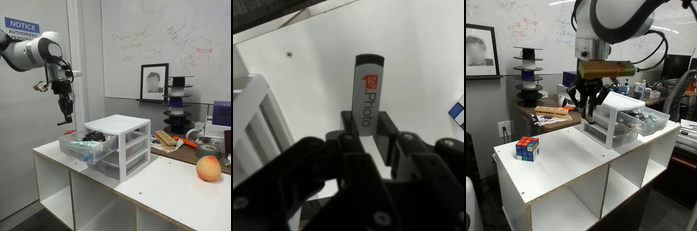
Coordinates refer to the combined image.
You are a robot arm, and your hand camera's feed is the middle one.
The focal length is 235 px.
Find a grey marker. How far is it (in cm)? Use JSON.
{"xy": [368, 92], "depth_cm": 15.5}
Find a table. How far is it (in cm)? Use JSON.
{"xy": [313, 80], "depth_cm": 32.5}
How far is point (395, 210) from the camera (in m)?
0.070
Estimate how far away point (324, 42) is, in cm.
30.2
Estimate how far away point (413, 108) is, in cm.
33.4
